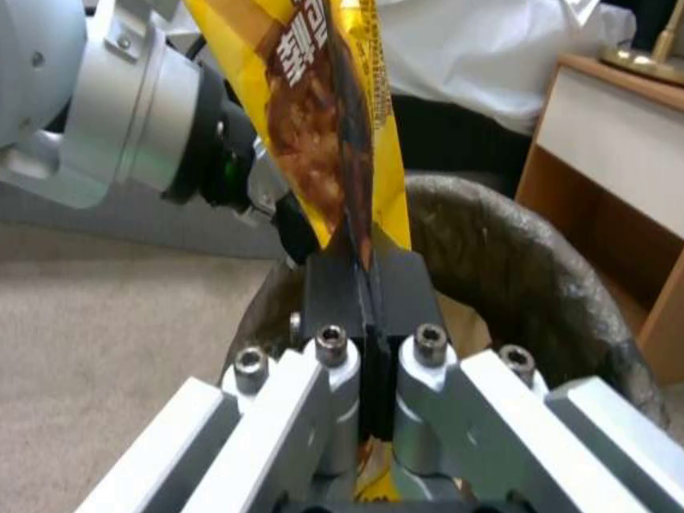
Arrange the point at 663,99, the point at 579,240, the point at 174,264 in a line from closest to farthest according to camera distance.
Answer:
the point at 663,99 < the point at 174,264 < the point at 579,240

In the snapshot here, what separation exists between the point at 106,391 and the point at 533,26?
1.011 meters

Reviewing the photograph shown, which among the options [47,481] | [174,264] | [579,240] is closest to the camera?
[47,481]

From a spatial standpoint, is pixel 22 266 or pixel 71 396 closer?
pixel 71 396

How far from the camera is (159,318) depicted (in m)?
0.742

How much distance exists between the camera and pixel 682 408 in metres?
0.768

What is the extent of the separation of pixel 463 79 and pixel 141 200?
0.734 metres

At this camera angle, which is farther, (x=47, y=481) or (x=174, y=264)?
(x=174, y=264)

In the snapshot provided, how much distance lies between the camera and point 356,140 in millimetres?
122

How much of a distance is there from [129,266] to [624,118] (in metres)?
1.023

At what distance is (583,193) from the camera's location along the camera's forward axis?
1.091 meters

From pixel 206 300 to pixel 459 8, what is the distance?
0.704 metres

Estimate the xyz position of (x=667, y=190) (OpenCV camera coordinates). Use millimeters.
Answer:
(572, -87, 706)

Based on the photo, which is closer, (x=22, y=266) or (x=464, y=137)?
(x=22, y=266)

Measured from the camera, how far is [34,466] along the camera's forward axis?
1.693ft

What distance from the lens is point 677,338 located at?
77.6cm

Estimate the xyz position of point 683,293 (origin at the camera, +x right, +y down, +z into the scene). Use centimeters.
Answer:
(61.2, 5.0, 72.3)

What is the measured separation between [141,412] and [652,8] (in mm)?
1331

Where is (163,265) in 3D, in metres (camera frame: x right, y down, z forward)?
(-0.391, 0.015, 0.842)

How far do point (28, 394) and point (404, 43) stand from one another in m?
0.825

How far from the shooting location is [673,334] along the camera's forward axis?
2.517ft

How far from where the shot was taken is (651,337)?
745 millimetres

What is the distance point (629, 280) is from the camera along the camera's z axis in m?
0.958
